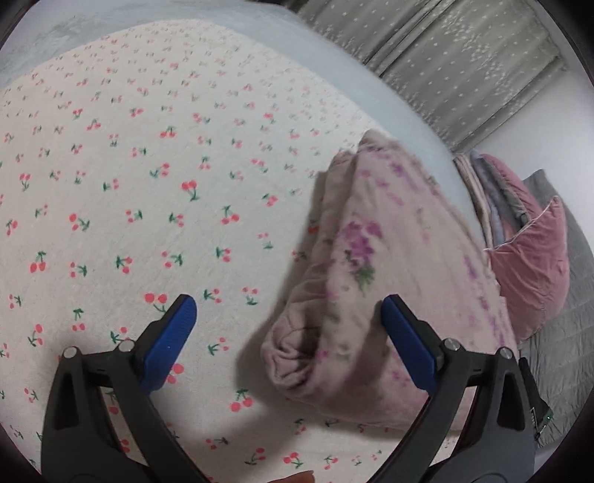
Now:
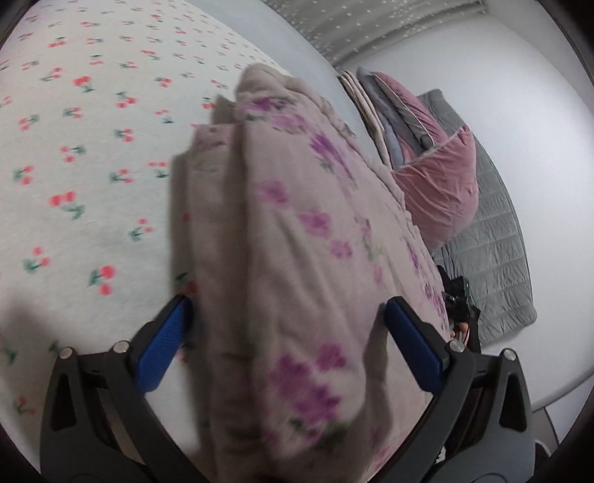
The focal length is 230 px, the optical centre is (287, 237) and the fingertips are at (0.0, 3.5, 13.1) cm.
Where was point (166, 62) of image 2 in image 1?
[314, 122]
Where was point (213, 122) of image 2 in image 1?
[343, 155]
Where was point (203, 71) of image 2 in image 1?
[338, 132]
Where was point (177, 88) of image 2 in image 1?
[323, 138]
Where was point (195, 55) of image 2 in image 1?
[332, 121]
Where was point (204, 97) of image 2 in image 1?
[339, 149]
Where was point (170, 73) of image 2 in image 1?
[317, 128]
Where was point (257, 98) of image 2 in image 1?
[367, 146]
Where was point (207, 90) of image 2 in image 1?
[341, 145]
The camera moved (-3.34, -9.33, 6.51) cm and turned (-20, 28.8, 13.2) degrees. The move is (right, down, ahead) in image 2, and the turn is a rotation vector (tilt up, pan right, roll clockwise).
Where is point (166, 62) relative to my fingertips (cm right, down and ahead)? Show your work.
In image 1: (314, 122)
Lens distortion: too large to triangulate
Depth ≈ 12.8 cm
Right of the camera ≈ -10.0 cm
Down from the camera ≈ -14.5 cm
Offset = (right, down, depth) − fingertips = (-10.0, -14.5, 12.8) − (0.0, 3.5, 13.1) = (-10.0, -18.0, -0.3) cm
If I closed now, would that point be between the fingertips? no
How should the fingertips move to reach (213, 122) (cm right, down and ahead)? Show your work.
In image 1: (343, 155)
Lens distortion: too large to triangulate
Depth ≈ 15.2 cm
Right of the camera ≈ -5.6 cm
Down from the camera ≈ -8.8 cm
Offset = (right, down, depth) − fingertips = (-5.6, -8.8, 15.2) − (0.0, 3.5, 13.1) = (-5.6, -12.3, 2.1) cm
If I closed now, would that point be between the fingertips? no
